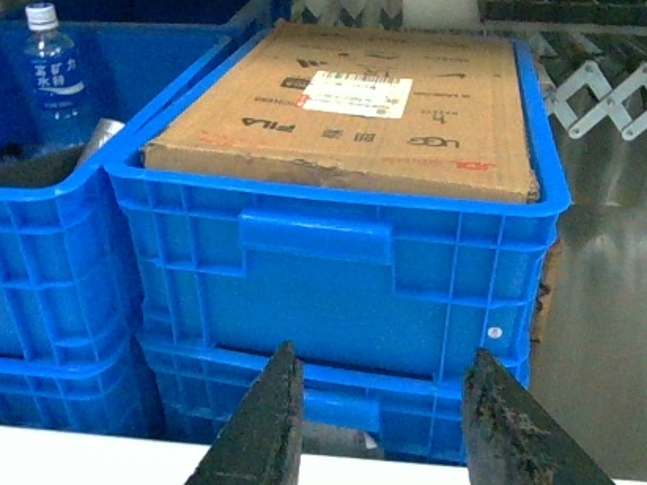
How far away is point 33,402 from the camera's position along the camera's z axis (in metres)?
0.511

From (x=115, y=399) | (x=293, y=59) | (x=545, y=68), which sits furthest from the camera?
(x=545, y=68)

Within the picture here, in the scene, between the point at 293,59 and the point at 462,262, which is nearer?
the point at 462,262

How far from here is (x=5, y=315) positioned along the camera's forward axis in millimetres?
468

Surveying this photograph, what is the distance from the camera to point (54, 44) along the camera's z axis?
68.8cm

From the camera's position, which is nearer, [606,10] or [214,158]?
[214,158]

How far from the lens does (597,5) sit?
1261 mm

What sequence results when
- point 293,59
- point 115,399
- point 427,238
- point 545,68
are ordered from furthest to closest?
point 545,68 > point 293,59 > point 115,399 > point 427,238

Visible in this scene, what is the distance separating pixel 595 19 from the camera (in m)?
1.261

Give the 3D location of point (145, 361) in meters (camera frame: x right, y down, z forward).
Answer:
(-0.157, 0.105, 0.557)

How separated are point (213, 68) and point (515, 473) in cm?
66.0

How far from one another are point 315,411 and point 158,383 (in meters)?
0.176

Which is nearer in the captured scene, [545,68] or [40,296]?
[40,296]

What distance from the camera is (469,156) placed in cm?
47.2

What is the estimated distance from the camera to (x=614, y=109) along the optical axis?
1.143 meters

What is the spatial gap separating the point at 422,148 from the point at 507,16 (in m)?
0.932

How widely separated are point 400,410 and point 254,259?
0.162 meters

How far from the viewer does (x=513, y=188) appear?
41.8 centimetres

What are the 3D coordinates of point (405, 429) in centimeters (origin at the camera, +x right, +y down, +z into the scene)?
(6.4, 14.7, 50.0)

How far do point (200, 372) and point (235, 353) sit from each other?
0.038 m

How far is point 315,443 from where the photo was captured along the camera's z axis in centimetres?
53.5

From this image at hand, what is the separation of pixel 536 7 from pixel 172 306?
3.610ft

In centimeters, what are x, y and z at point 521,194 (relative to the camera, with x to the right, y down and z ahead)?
(13.0, -3.2, 41.3)
